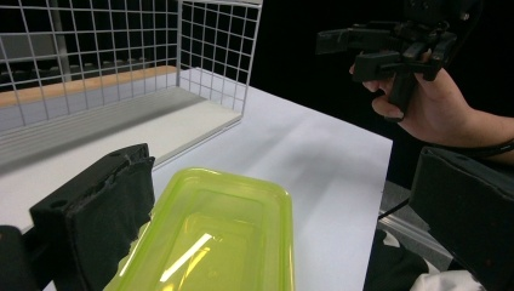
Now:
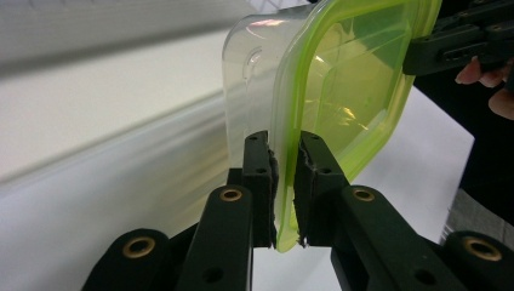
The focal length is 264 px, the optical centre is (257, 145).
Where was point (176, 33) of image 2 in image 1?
[137, 121]
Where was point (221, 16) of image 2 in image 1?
[170, 104]
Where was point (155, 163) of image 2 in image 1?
hidden
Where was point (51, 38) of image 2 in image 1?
[43, 141]
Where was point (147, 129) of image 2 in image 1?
hidden
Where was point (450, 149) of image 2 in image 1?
[374, 152]
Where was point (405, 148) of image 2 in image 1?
[337, 159]
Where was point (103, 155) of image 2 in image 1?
hidden
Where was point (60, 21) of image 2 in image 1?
[48, 130]
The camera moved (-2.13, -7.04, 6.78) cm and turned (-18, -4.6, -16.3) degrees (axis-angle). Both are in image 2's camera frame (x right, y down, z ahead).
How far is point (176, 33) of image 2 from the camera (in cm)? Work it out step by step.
Match in image 1: (137, 121)
Lens distortion: small
Without the rotation = (137, 121) rotated by (18, 4.6, 16.3) degrees = (175, 2)
Shift in y = 2 - 33 = -31 px
Pixels from centre = 2 - 145 = -143 px
Depth = (focal length × move down - pixels from centre × move ahead) / shift = (264 × (-7.04) - (-143) × 6.78) / (-31) = (-1858.56 - (-969.54)) / (-31) = -889.02 / (-31) = 28.7 cm
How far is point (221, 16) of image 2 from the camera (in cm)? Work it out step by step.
Match in image 1: (170, 104)
Lens distortion: small
Without the rotation = (170, 104) rotated by (18, 4.6, 16.3) degrees = (213, -9)
Shift in y = -9 - 16 = -25 px
Pixels from centre = -9 - 145 = -154 px
Depth = (focal length × move down - pixels from centre × move ahead) / shift = (264 × (-7.04) - (-154) × 6.78) / (-25) = (-1858.56 - (-1044.12)) / (-25) = -814.44 / (-25) = 32.6 cm
